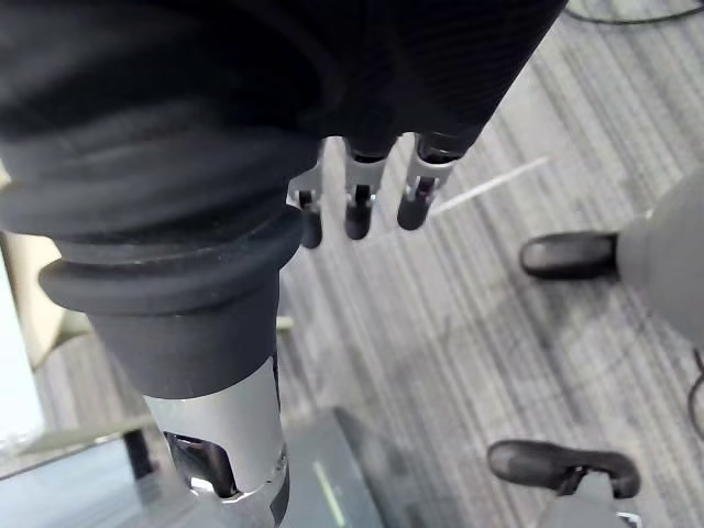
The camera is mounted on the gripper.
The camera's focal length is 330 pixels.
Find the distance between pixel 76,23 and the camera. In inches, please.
about 1.5 inches

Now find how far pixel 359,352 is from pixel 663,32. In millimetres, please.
about 744 millimetres

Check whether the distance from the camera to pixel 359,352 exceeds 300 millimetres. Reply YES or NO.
YES

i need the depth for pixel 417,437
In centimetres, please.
about 61.8 centimetres

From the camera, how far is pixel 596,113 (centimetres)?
about 53.9 centimetres

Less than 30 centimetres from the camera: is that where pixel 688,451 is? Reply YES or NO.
NO

